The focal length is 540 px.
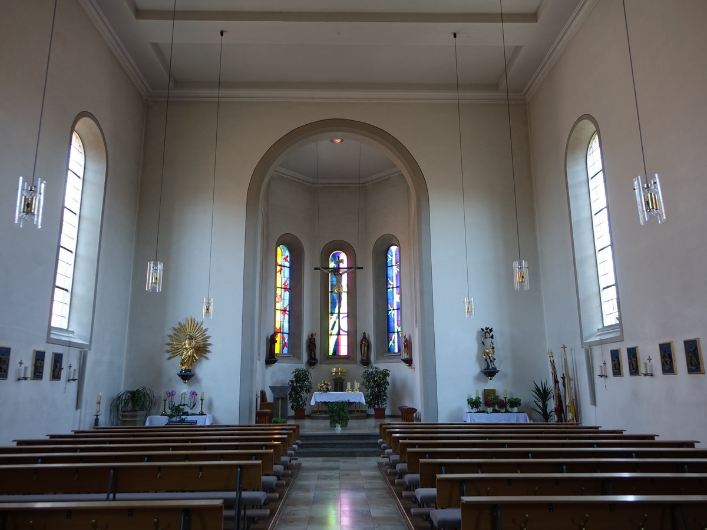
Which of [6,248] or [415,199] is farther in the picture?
[415,199]

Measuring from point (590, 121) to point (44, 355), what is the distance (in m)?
9.28

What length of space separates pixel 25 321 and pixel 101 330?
254cm

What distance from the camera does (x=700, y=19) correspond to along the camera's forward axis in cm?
626

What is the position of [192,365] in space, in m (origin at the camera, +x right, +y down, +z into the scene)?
(-3.16, 1.98, 10.61)

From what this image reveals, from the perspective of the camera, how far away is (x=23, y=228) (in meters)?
7.07

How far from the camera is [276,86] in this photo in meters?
12.1

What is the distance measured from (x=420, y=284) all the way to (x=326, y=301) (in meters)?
6.45

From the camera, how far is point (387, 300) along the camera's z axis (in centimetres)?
1711

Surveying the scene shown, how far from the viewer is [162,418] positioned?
388 inches

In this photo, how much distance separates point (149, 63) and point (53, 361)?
6.38 metres

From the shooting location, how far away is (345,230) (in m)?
17.9

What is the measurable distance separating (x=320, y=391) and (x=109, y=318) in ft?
19.6

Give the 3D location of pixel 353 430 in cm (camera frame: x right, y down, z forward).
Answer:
(1, 366, 1188)

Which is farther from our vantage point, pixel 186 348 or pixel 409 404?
pixel 409 404

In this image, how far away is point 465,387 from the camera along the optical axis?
35.4 ft

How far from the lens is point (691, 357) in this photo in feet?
20.9

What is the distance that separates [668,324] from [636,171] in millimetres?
2246

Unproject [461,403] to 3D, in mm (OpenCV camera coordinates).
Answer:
(2158, 2758, 10742)

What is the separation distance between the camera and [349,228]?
58.7ft

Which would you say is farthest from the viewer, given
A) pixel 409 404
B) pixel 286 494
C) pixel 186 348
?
pixel 409 404

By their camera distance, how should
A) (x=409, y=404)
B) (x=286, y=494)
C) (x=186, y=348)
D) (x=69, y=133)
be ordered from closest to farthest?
(x=286, y=494) < (x=69, y=133) < (x=186, y=348) < (x=409, y=404)

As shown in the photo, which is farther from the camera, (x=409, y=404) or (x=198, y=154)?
(x=409, y=404)
